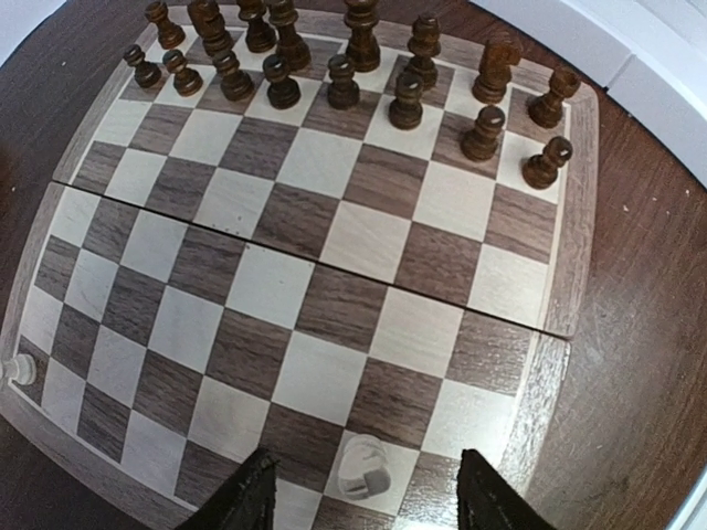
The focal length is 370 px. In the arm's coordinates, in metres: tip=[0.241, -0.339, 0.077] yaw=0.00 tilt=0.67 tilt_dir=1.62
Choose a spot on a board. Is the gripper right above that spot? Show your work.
Board: pixel (293, 281)
Spot straight below the gripper: (371, 440)
Offset right in the image ~ -0.031 m
Offset up in the image ~ 0.062 m
Image right, in the arm's axes = (cos(yaw), sin(yaw)) = (cos(0.00), sin(0.00)) = (1.000, 0.000)
Image up, in the arm's axes = (-sin(yaw), cos(yaw)) = (0.000, 1.000)
Move = offset right * image right + offset up * image up = -0.031 * (1.000, 0.000) + 0.062 * (0.000, 1.000) = (-0.031, 0.062) m
New position = tip + move = (0.241, -0.339) + (-0.031, 0.062) = (0.210, -0.277) m
Distance to move = sqrt((-0.031)**2 + 0.062**2) = 0.069 m
Lined up (within 0.02 m)? 0.069 >= 0.02, so no
